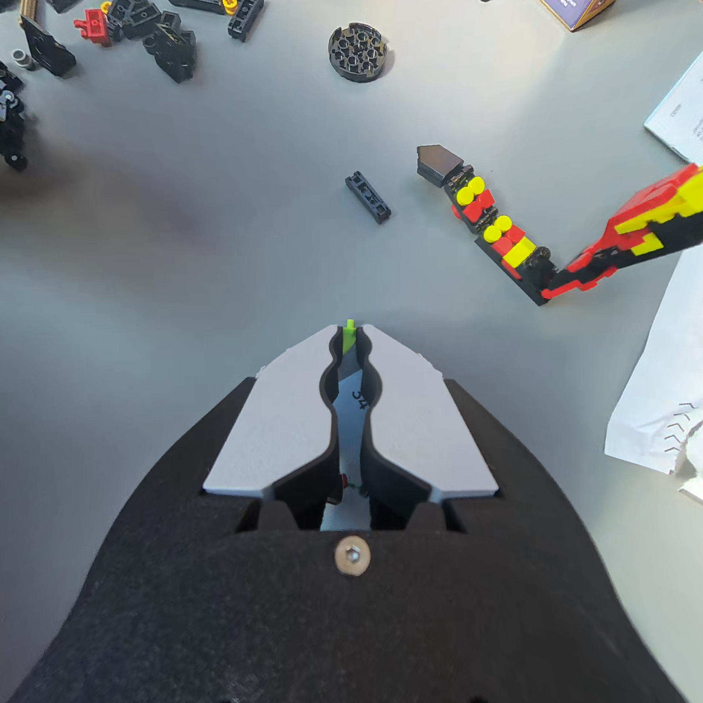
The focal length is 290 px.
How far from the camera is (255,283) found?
0.481 feet

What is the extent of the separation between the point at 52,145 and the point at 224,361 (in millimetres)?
141

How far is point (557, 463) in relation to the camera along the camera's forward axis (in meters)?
0.145

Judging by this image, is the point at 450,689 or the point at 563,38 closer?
the point at 450,689

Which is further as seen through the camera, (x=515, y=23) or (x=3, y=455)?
(x=515, y=23)

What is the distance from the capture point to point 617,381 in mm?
152

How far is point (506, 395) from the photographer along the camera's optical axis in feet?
0.485

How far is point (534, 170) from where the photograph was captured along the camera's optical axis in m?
0.163

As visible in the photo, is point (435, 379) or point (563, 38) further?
point (563, 38)

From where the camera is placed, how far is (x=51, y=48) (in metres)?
0.144

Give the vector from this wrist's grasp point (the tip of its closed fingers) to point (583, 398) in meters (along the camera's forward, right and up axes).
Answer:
(0.007, 0.119, -0.034)

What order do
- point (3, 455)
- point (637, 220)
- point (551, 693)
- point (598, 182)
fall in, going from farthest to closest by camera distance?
1. point (598, 182)
2. point (3, 455)
3. point (637, 220)
4. point (551, 693)

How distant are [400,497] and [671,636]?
0.603ft

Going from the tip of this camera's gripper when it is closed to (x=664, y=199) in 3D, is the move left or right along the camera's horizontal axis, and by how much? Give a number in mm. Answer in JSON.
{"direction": "right", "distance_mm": 92}

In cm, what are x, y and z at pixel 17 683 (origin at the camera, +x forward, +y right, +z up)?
(12.0, -13.6, -13.5)

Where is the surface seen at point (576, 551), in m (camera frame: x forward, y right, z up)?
(0.054, 0.041, -0.037)

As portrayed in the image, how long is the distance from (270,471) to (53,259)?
0.162m

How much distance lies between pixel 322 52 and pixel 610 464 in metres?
0.266

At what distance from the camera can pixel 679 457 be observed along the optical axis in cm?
14.2

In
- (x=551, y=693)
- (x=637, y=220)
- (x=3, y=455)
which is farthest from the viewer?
(x=3, y=455)

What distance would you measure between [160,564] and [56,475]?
0.413 ft

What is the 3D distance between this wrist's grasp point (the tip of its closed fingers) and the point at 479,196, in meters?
0.092

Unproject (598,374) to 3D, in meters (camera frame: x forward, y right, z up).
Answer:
(0.152, 0.127, -0.012)

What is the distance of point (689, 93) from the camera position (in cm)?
16.7

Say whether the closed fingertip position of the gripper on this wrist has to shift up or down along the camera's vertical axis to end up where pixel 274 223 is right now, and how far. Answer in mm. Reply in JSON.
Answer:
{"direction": "up", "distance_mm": 55}

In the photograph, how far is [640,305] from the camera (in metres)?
0.158

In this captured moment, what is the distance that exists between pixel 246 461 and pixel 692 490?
197 mm
